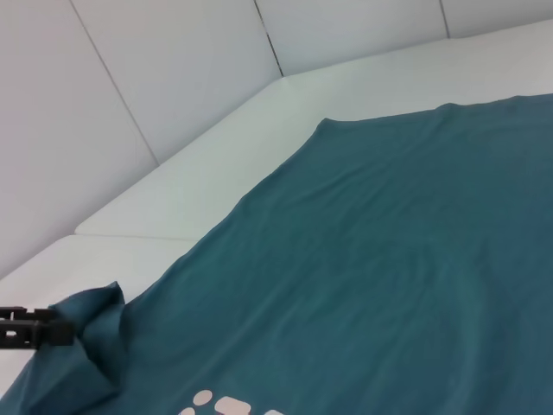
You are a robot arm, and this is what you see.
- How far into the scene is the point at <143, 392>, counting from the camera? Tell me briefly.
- I'd estimate 395 mm.
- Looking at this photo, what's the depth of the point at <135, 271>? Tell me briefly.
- Estimated at 605 mm.
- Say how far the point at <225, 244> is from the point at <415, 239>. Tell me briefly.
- Estimated: 214 mm.
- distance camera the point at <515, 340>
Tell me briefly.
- Its depth is about 306 mm.
